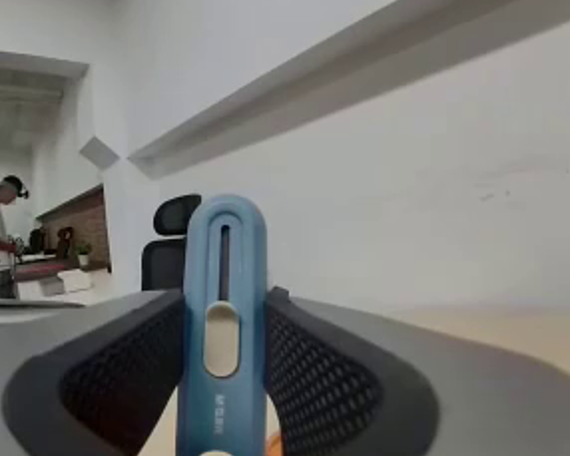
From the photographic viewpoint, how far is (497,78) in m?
0.59

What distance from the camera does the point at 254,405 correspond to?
0.366 ft

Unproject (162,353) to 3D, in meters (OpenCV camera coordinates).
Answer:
(-0.039, 0.044, 0.098)

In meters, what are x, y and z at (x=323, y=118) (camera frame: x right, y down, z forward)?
(0.129, -0.332, 0.898)

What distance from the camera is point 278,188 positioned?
1.07 metres

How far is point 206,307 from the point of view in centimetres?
11.0

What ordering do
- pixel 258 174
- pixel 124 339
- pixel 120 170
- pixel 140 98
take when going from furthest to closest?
pixel 120 170, pixel 140 98, pixel 258 174, pixel 124 339

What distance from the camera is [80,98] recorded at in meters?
1.58

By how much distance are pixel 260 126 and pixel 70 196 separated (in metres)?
2.91

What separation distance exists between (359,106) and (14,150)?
20.724 feet

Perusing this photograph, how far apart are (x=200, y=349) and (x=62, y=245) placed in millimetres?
4373

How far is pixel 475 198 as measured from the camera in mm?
692

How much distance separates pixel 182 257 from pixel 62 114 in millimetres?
3114

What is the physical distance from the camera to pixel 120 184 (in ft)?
5.48

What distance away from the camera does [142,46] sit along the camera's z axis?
1.30m

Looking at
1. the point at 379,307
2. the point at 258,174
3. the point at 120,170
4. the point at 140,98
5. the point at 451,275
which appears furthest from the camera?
the point at 120,170

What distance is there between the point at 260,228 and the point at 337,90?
0.85m

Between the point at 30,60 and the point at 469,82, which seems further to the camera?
the point at 30,60

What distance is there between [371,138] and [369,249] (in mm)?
316

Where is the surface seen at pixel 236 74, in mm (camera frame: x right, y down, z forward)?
(-153, -506, 901)

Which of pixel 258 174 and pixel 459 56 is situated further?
pixel 258 174

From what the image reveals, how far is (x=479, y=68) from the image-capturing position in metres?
0.61

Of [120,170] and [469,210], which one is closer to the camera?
[469,210]
